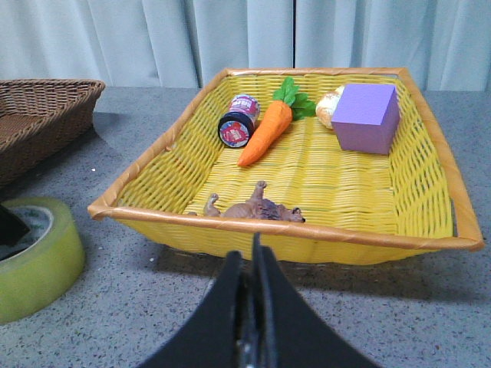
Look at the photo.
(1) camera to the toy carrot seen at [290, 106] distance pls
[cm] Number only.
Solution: 56.4
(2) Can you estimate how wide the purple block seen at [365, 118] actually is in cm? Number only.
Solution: 8.2
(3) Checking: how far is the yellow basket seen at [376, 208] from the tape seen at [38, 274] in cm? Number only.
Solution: 31.3
